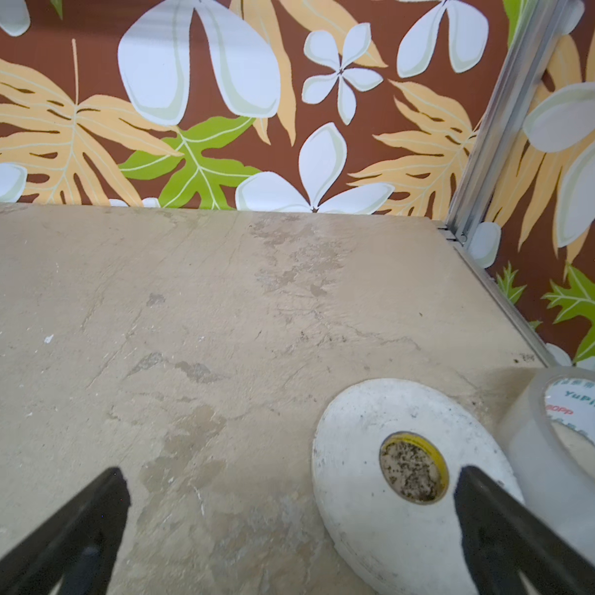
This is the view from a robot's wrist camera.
the white tape roll forward offset from fingertips along the gripper's axis (cm) = 7.1
TCP lateral offset to the white tape roll (cm) = right by 6.3
